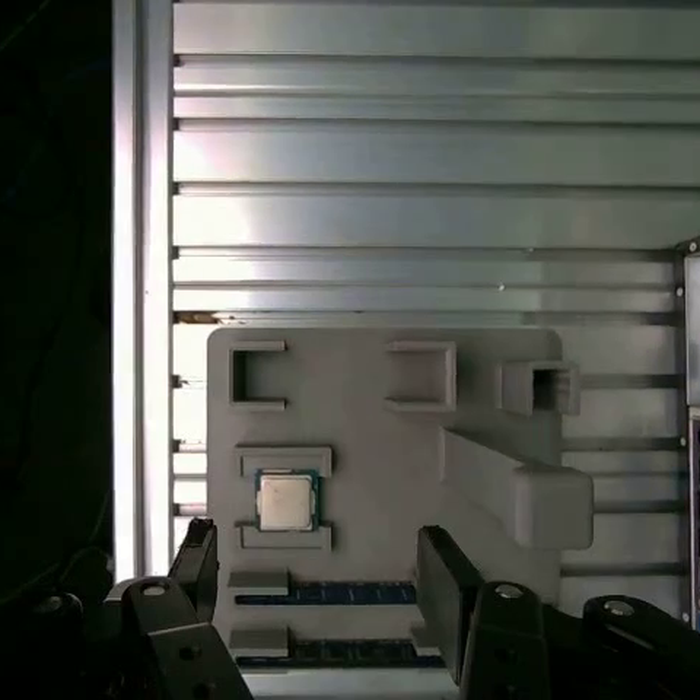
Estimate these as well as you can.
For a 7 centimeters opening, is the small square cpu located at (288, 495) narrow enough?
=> Yes.
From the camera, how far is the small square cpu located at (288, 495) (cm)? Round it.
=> The depth is 34 centimeters.
